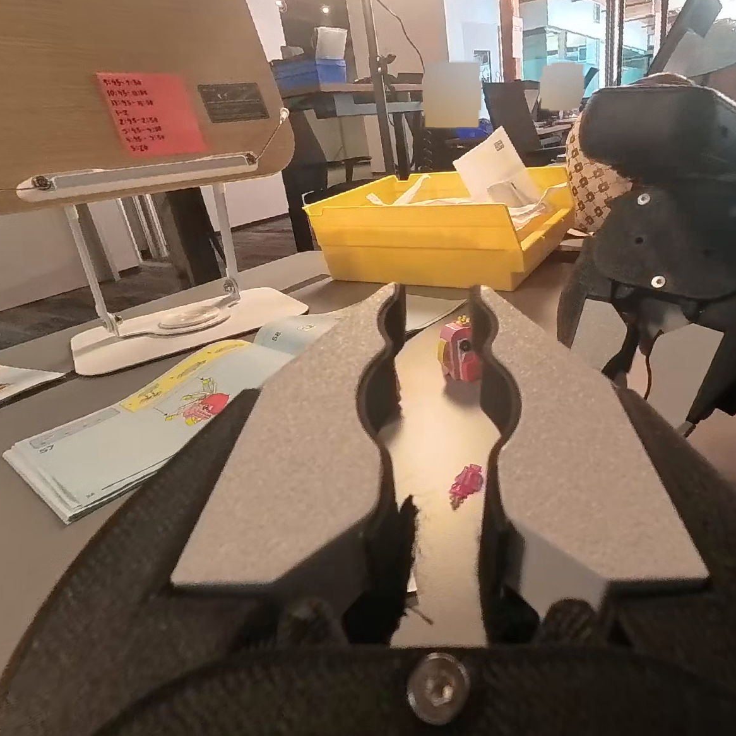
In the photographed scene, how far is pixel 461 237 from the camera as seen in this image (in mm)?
543

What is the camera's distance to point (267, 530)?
0.242ft

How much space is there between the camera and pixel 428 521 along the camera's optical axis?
25.5cm

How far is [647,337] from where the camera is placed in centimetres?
24.3

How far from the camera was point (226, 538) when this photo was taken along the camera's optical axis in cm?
7.4

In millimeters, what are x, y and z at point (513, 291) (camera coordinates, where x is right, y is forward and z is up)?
(169, 549, 88)

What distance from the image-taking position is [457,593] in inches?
8.43

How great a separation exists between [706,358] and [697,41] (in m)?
1.194

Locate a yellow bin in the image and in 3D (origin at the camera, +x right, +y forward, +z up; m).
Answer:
(431, 221), at (0.076, 0.555, 0.166)

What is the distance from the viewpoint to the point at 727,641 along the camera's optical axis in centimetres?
5.4

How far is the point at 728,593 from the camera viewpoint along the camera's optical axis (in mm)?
58

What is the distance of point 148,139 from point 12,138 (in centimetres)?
10.6

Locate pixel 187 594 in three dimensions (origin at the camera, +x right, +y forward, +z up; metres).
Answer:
(-0.021, 0.068, -0.027)

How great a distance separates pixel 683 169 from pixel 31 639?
19.4cm
